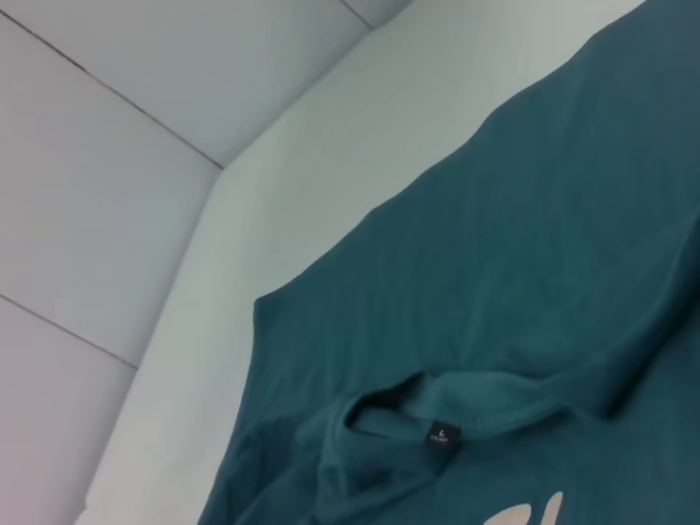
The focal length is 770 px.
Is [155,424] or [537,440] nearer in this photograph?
[537,440]

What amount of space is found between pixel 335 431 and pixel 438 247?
0.180m

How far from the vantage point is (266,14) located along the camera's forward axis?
3.369 ft

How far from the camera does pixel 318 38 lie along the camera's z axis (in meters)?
1.043

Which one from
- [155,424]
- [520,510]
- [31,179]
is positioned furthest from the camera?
[31,179]

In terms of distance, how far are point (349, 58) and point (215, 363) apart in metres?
0.459

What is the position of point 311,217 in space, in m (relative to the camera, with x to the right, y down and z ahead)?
(-0.042, -0.048, 0.830)

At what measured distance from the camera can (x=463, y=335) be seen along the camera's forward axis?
495 millimetres

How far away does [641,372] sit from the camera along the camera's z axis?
359mm

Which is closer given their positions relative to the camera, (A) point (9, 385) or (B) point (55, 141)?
(A) point (9, 385)

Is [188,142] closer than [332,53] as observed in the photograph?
No

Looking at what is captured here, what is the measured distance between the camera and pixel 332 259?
724mm

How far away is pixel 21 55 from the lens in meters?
1.095

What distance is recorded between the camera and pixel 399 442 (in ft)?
1.422

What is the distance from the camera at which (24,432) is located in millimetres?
929

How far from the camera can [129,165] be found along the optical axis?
45.28 inches

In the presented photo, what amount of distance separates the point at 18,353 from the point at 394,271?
1.847ft

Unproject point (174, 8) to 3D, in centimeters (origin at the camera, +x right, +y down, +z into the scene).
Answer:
(-23.3, -33.8, 104.0)

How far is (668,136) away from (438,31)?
43.7 cm

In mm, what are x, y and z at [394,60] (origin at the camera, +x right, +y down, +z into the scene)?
(51, -234, 895)

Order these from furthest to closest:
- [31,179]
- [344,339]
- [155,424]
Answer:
[31,179] → [155,424] → [344,339]

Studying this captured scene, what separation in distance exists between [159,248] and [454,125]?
1.958 ft

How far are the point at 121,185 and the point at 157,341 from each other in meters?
0.244
